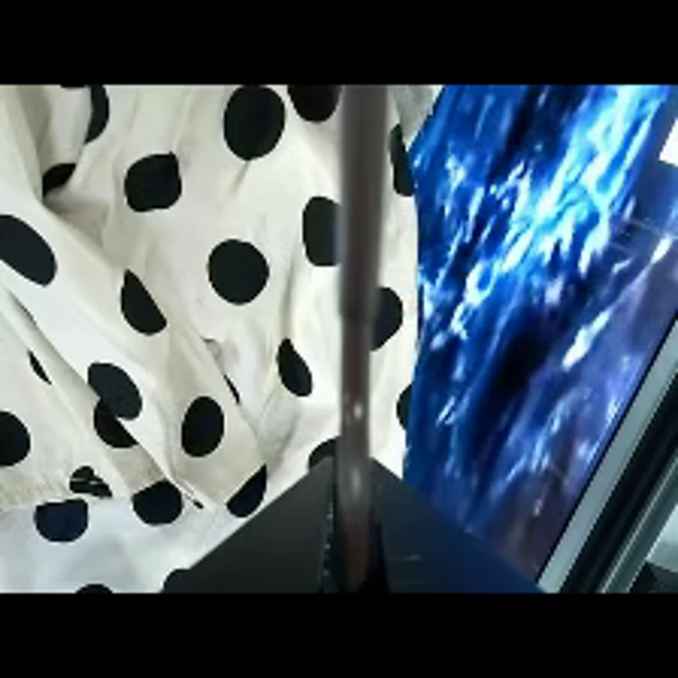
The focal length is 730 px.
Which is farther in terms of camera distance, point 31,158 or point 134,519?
point 134,519

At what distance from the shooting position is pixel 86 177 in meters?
0.281

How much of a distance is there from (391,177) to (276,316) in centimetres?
8.3

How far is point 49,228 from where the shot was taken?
0.885 feet

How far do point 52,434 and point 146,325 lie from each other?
90 millimetres

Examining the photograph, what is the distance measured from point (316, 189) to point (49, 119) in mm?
108

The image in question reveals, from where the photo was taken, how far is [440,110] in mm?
319

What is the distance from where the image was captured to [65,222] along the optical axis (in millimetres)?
272

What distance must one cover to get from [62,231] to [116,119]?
0.160 ft

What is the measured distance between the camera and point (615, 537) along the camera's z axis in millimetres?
371

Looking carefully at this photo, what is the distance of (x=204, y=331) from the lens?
33.5 cm

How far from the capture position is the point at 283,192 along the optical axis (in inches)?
12.16

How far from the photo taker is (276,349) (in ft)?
1.143

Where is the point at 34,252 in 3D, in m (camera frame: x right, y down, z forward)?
(-0.108, -0.038, 0.278)

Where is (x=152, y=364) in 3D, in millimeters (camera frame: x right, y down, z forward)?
(-71, 6, 313)

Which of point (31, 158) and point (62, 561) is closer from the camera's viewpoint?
point (31, 158)

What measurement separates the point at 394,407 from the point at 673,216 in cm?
15.2

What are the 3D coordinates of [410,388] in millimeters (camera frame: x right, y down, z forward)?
(45, 18, 354)

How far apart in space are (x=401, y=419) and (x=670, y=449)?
0.131 meters

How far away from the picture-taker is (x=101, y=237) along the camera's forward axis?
0.289 m
